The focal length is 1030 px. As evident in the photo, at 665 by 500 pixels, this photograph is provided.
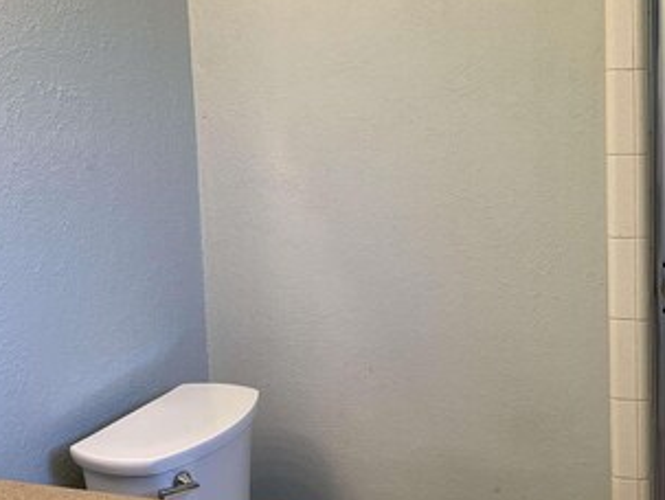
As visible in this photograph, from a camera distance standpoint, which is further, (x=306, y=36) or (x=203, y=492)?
(x=306, y=36)

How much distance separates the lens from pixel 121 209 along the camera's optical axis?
2.04 metres

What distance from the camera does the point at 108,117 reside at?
1994mm

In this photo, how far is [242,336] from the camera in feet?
7.80

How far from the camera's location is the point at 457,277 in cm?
217

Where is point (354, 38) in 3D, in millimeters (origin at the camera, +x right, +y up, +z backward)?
(46, 448, -2158)

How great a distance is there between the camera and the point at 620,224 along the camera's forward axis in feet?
6.60

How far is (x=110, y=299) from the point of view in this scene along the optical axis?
2012mm

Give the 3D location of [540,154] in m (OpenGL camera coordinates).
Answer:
(0.42, 0.19, -2.06)

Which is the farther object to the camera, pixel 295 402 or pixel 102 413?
pixel 295 402

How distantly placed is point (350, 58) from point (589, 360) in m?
0.80

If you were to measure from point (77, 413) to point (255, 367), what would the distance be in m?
0.55

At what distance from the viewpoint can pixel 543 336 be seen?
212cm

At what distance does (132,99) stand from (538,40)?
0.82 m

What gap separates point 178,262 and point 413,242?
0.52 metres

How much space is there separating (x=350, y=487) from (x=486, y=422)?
1.21 ft

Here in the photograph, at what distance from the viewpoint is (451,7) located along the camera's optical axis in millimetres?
2070

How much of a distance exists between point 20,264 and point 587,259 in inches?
42.7

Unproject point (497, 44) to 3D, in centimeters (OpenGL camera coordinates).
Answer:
(33, 41, -205)

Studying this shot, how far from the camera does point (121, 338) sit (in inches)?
80.7

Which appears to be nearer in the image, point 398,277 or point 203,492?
point 203,492
